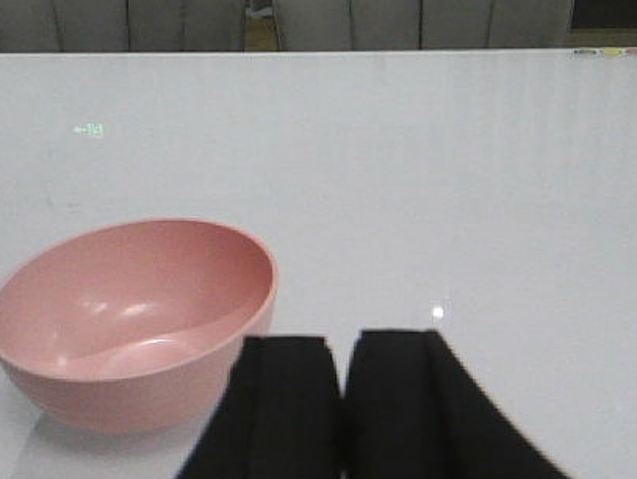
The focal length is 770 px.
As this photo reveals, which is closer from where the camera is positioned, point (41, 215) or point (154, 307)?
point (154, 307)

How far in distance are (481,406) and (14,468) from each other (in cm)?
31.3

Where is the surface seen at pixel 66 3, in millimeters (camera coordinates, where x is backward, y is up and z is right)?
(-1338, 414, -443)

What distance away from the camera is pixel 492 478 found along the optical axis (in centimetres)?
8.0

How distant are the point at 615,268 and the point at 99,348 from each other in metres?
0.30

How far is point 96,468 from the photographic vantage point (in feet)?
1.16

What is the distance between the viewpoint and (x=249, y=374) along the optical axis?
3.99 inches

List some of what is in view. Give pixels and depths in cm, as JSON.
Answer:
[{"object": "bowl", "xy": [133, 315], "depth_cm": 42.1}]

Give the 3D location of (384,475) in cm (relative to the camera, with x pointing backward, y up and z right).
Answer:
(-8.2, -2.4, 0.7)

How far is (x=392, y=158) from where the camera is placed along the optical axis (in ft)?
2.06

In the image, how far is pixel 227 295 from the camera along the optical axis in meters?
0.42

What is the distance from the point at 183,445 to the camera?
1.187 feet

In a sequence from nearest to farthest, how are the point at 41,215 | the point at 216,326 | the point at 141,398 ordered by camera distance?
the point at 141,398
the point at 216,326
the point at 41,215

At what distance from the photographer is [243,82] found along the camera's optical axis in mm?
813

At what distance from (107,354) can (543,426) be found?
0.717 ft

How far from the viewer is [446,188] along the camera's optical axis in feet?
1.89

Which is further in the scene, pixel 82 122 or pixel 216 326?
pixel 82 122

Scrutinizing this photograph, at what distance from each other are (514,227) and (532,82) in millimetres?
309
